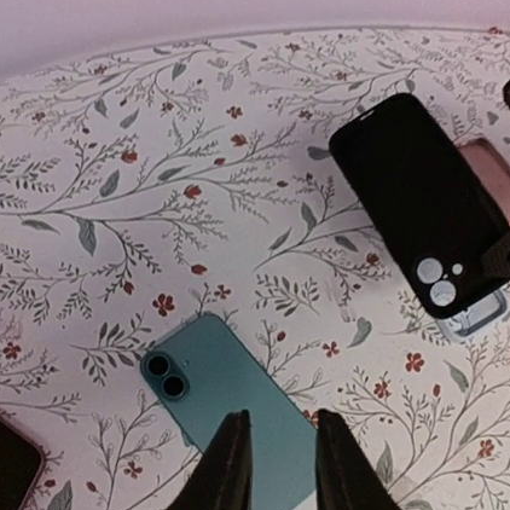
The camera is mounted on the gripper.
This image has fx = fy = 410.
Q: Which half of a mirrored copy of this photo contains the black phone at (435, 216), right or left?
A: Left.
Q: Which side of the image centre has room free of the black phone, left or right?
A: Left.
